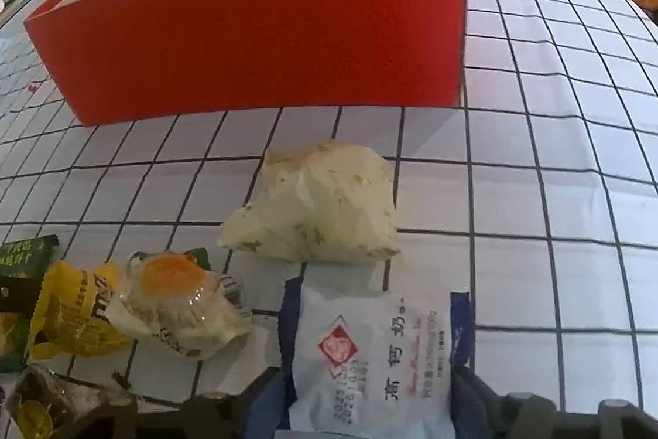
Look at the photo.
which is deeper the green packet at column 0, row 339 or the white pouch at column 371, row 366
the green packet
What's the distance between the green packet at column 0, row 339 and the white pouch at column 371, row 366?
around 210 millimetres
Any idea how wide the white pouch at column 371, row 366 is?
around 50 millimetres
